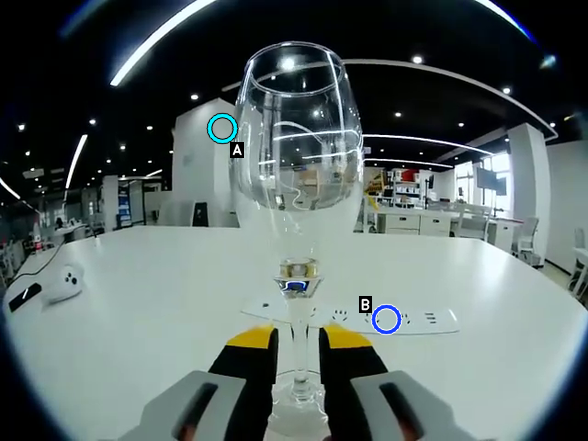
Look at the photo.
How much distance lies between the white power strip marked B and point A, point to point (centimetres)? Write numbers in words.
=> two hundred eighty-seven centimetres
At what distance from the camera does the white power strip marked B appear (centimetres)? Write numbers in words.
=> twenty-three centimetres
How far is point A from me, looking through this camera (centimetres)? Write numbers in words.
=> two hundred thirty-two centimetres
